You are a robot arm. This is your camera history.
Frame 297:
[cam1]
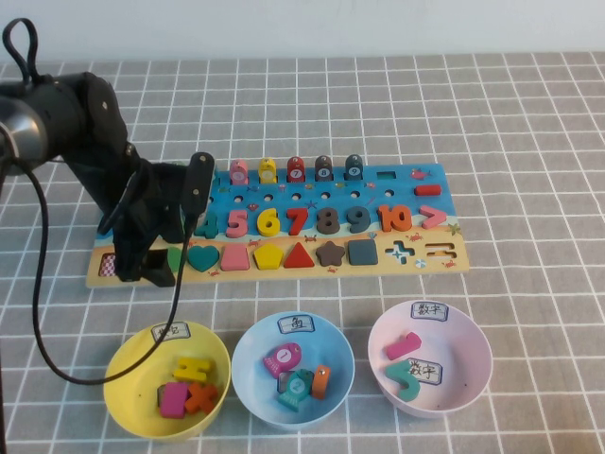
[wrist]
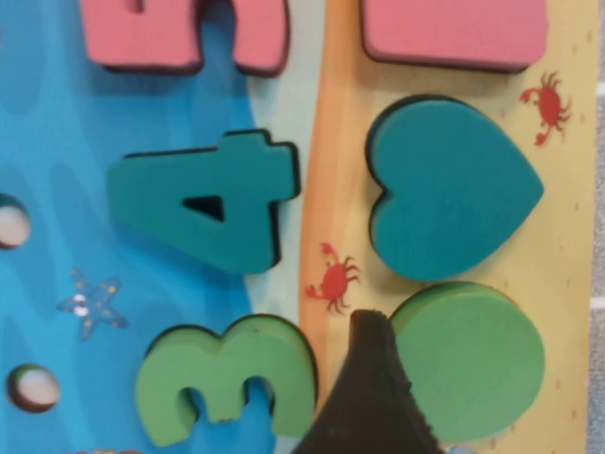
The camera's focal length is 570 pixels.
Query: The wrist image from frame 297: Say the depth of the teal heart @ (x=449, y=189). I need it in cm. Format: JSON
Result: {"answer_cm": 11.5}
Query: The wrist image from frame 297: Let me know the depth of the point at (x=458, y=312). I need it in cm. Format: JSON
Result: {"answer_cm": 11.9}
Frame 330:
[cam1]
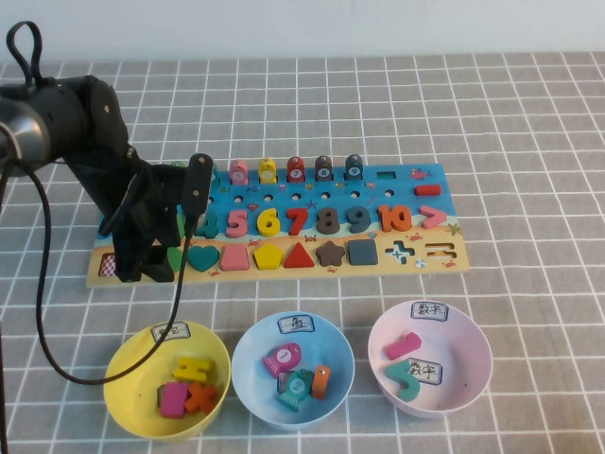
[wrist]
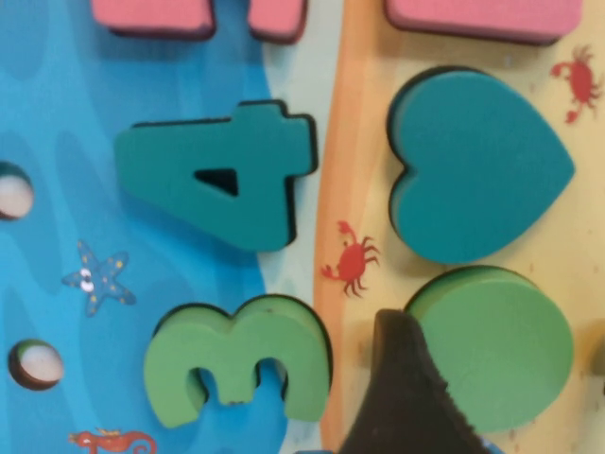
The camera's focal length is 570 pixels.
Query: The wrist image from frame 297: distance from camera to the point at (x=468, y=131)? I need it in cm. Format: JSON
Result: {"answer_cm": 11.3}
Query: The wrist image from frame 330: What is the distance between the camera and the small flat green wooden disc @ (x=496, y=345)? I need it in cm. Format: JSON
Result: {"answer_cm": 11.6}
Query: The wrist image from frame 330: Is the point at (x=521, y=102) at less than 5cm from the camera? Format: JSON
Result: {"answer": false}
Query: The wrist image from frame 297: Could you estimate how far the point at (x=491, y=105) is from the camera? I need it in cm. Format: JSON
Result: {"answer_cm": 11.9}
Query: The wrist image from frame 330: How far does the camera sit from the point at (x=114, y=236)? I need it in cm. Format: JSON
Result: {"answer_cm": 12.0}
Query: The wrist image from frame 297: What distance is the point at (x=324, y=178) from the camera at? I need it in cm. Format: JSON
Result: {"answer_cm": 12.1}
